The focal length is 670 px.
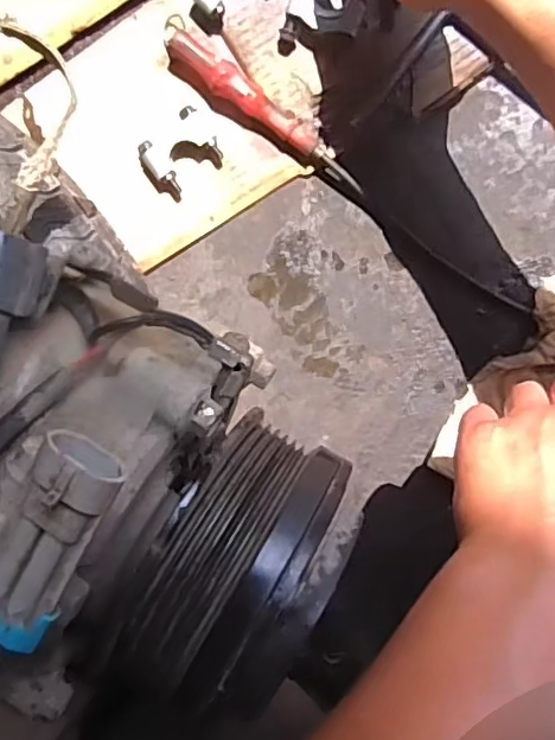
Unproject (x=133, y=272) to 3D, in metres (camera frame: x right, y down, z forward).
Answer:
(-0.084, -0.057, 0.384)

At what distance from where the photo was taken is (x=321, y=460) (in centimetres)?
22.4

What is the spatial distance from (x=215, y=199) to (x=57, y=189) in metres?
0.12

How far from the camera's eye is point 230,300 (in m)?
0.46

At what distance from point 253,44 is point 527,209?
0.706 feet

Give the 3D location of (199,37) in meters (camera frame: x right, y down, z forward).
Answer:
(-0.052, -0.222, 0.434)

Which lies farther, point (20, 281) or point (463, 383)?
point (463, 383)

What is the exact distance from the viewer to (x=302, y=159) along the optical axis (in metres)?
0.44

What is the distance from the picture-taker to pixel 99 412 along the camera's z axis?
195 mm

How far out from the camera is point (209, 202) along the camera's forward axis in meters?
0.45

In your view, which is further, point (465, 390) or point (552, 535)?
point (465, 390)

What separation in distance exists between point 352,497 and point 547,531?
9.48 inches

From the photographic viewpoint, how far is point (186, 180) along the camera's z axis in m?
0.45

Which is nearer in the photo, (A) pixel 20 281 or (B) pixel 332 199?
(A) pixel 20 281

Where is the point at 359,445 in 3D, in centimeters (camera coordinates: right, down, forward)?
(5.8, 5.2, 47.2)

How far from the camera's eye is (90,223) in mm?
362

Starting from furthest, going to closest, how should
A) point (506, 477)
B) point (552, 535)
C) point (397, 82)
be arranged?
point (397, 82) > point (506, 477) > point (552, 535)

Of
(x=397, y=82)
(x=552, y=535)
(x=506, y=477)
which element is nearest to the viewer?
(x=552, y=535)

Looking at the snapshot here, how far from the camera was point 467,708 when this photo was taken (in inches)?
8.43

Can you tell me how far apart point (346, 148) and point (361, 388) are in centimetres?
16.3

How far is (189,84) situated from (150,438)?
1.058 ft

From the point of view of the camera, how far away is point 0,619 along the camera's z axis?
0.16 m

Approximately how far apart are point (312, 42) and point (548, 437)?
303 millimetres
